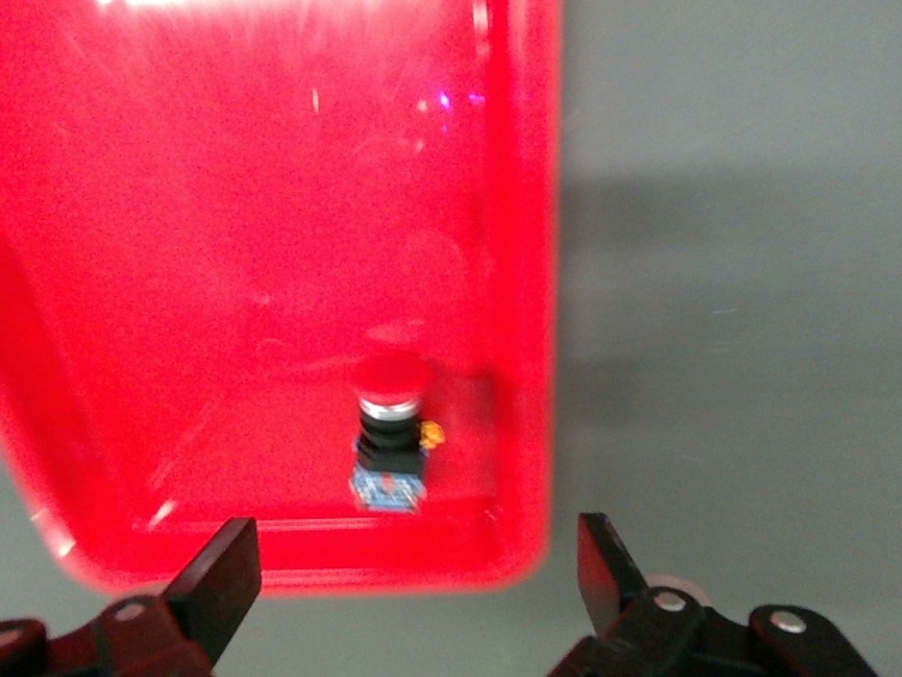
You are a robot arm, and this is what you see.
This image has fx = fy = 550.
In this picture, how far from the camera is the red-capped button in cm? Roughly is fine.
About 27 centimeters

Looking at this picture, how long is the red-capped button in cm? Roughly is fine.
About 4 centimeters

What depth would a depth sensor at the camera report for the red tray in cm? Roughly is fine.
About 23 centimeters

